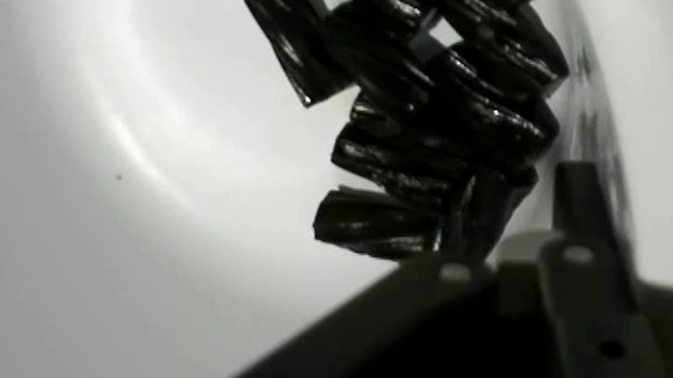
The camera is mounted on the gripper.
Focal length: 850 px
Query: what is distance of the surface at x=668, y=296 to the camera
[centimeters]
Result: About 10.9 cm.
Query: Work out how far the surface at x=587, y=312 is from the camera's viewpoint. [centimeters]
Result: I'd estimate 10.5 cm.
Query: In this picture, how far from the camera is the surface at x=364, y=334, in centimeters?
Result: It's 10.9 cm away.
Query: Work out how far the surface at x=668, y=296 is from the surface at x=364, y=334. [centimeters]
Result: That's roughly 4.0 cm.
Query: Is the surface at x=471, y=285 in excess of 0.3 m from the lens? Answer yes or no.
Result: no
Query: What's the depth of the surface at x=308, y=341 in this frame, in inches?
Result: Estimated at 4.3 in.
